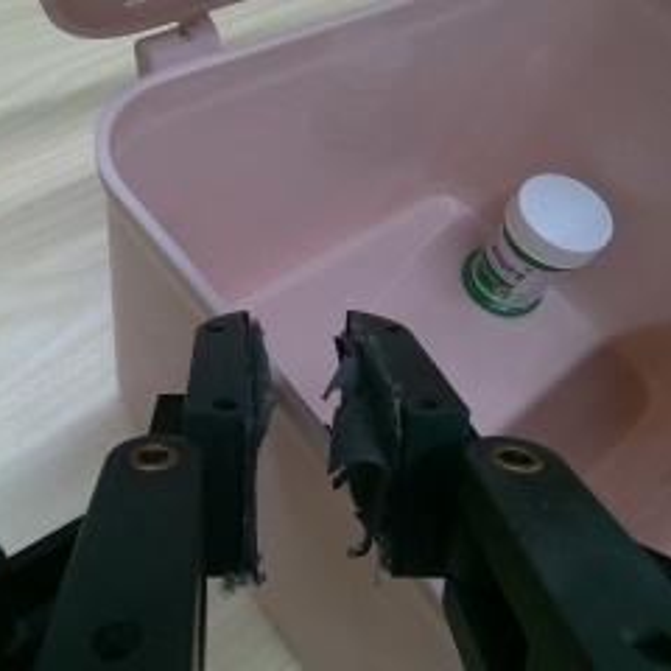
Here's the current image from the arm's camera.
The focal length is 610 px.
Tell me how wide the small white-capped bottle is. A rough figure will do. Approximately 33 millimetres.
At what distance from the camera does the small white-capped bottle appear? A rough figure will do. Approximately 238 millimetres.
